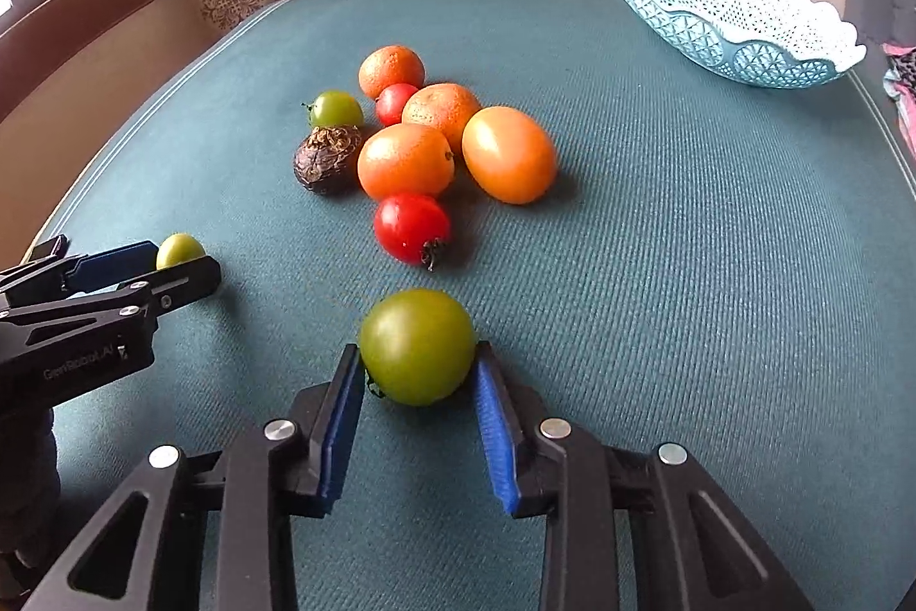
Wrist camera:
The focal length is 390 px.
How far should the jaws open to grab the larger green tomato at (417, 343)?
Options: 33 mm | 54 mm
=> 33 mm
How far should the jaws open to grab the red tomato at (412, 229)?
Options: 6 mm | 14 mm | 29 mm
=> 29 mm
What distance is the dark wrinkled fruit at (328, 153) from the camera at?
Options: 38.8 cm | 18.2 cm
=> 18.2 cm
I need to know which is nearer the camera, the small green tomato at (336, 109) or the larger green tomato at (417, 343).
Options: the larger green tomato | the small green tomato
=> the larger green tomato
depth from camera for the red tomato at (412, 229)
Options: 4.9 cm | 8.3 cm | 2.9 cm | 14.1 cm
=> 14.1 cm
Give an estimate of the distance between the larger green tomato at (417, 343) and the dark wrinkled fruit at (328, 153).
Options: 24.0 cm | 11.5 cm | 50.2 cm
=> 11.5 cm
